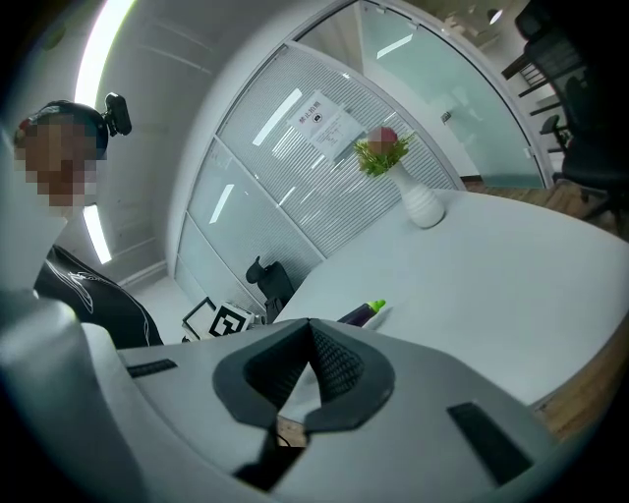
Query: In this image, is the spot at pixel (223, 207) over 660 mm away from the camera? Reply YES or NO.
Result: YES
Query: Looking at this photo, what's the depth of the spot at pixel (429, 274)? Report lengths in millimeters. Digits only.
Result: 251
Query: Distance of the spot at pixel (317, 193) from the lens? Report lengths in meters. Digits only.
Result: 1.078
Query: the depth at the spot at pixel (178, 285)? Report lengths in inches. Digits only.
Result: 112.2
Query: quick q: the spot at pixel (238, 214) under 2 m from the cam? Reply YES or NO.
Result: YES
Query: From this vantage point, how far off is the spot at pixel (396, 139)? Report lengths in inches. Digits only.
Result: 12.2
